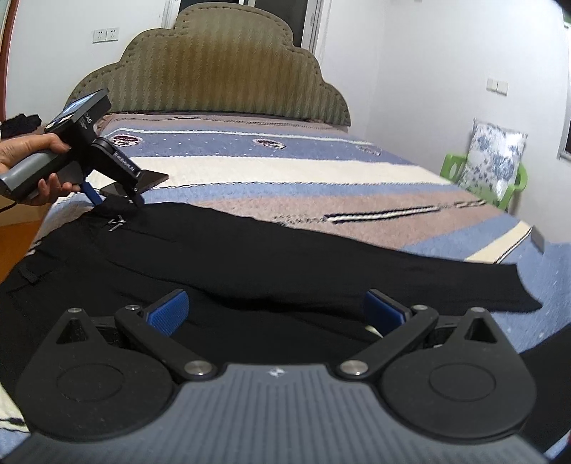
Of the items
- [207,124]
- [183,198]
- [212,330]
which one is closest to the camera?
[212,330]

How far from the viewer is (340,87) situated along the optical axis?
199.3 centimetres

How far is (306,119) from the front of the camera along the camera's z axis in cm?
196.2

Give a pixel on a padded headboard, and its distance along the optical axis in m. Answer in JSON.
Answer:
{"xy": [221, 72], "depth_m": 1.496}

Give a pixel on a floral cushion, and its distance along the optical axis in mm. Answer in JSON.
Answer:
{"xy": [495, 156], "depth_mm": 1177}

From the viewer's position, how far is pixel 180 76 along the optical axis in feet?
4.57

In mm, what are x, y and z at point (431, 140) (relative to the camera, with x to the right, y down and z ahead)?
(1177, -673, 1743)

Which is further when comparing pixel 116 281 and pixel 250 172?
pixel 250 172

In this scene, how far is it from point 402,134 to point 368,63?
2.402 ft

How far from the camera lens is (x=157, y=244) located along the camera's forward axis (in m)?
0.31

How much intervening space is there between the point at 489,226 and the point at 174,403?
896mm

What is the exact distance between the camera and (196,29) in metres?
1.26

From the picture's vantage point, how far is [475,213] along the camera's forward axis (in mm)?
718

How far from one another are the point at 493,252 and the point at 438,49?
6.356ft

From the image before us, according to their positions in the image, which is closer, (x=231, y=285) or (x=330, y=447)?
(x=330, y=447)

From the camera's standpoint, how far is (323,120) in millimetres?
2033

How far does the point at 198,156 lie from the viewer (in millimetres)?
718

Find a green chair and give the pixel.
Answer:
(518, 182)

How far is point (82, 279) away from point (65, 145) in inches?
6.98

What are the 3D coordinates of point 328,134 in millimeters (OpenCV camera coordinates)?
(289, -544, 1477)
